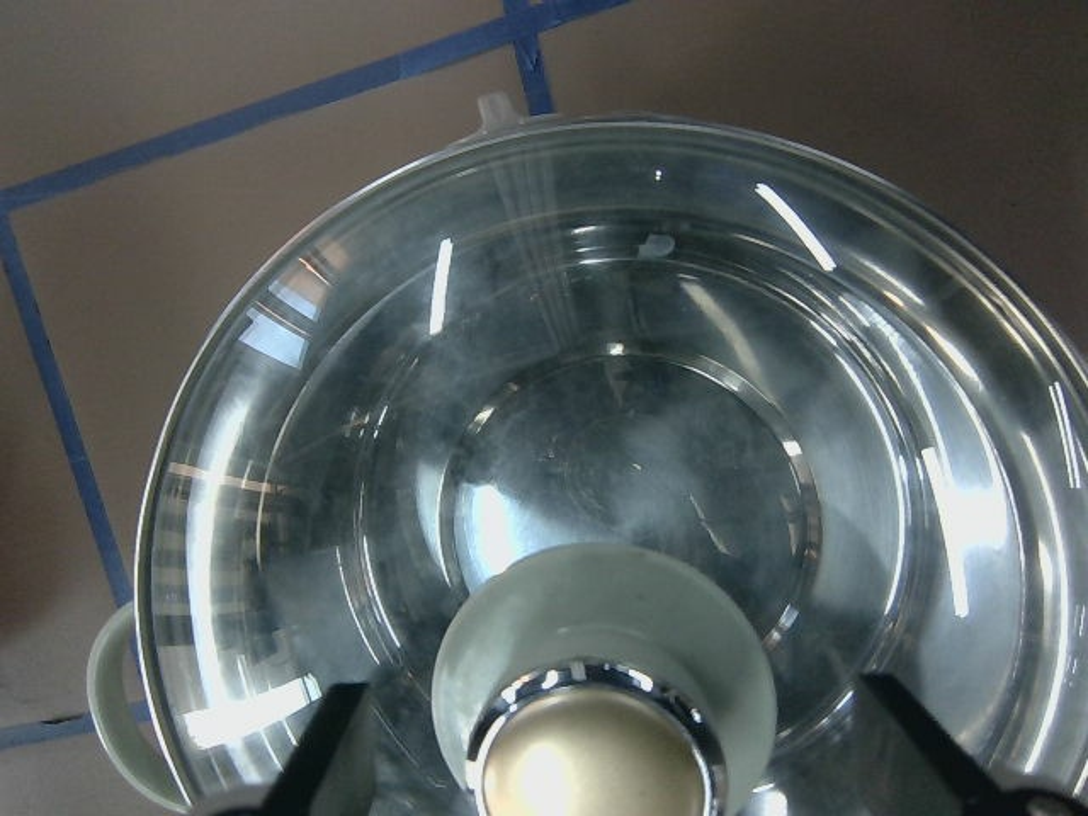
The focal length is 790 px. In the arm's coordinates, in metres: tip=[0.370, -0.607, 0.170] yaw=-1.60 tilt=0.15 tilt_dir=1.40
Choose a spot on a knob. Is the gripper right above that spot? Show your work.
Knob: pixel (592, 769)
Spot straight below the gripper: (607, 697)
Gap right in the image ~ 0.000 m
Gap up in the image ~ 0.001 m
Image right, in the arm's axes = (cos(yaw), sin(yaw)) = (cos(-1.60), sin(-1.60)) = (-0.029, -1.000)
Image up, in the arm's axes = (-sin(yaw), cos(yaw)) = (1.000, -0.029)
Move = gap right * image right + gap up * image up = 0.000 * (-0.029, -1.000) + 0.001 * (1.000, -0.029) = (0.001, 0.000) m
New position = tip + move = (0.370, -0.607) + (0.001, 0.000) = (0.371, -0.607) m
Length of the move = sqrt(0.001**2 + 0.000**2) = 0.001 m
Lined up (within 0.02 m)? 0.001 < 0.02, so yes
